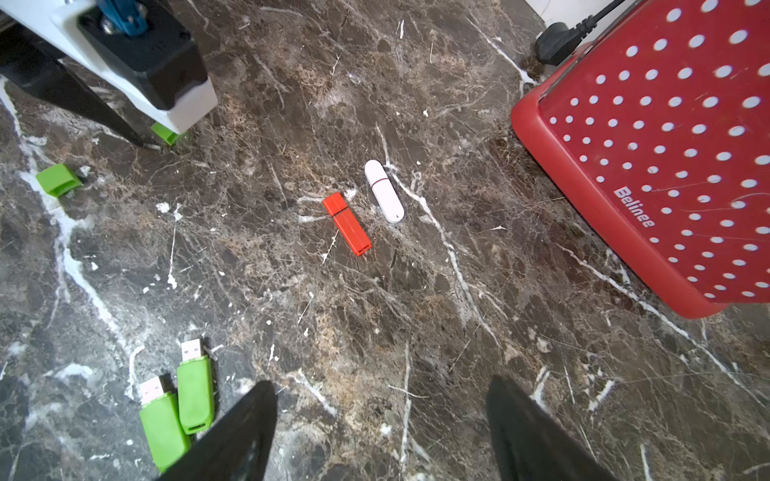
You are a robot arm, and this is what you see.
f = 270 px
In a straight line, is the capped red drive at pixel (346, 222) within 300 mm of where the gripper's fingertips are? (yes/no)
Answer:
Yes
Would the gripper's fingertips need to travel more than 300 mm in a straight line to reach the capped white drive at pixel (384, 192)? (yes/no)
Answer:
No
